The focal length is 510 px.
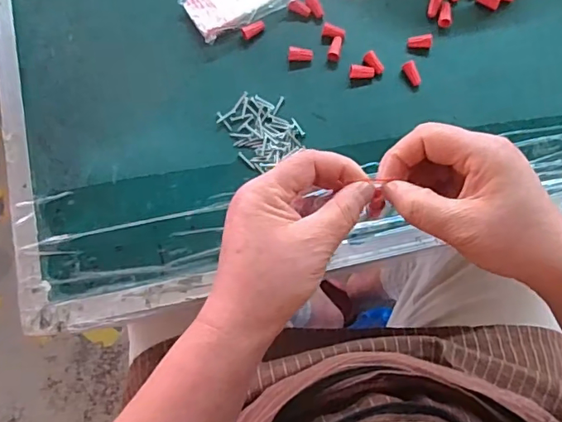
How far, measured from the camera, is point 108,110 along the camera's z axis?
0.473 metres

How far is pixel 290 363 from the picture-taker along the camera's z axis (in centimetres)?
44.3

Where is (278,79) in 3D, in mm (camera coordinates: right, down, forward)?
(-2, -124, 474)

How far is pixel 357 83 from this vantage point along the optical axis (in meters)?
0.471

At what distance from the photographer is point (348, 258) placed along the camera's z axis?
17.67 inches

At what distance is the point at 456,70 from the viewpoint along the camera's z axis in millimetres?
474

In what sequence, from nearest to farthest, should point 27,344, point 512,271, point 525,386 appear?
1. point 512,271
2. point 525,386
3. point 27,344

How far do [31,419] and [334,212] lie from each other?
1.125 metres

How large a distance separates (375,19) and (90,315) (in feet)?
1.241

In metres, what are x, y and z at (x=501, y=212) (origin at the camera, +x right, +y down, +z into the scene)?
(0.121, 0.001, 0.270)

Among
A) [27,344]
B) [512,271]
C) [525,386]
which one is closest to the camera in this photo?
[512,271]

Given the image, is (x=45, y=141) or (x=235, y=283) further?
(x=45, y=141)

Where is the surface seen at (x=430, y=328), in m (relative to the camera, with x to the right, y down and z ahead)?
(0.152, 0.118, 0.510)

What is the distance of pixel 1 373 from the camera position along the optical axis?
3.823 feet

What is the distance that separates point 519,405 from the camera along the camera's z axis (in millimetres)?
374

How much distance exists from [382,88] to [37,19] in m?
0.340

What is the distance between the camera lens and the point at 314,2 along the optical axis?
47.8 centimetres

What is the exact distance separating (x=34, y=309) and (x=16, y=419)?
0.880 meters

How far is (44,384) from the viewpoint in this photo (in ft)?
3.810

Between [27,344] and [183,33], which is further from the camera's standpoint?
[27,344]

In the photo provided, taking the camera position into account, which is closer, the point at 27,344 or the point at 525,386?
the point at 525,386

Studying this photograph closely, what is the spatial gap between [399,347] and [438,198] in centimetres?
20.5

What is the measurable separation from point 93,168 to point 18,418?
935 mm
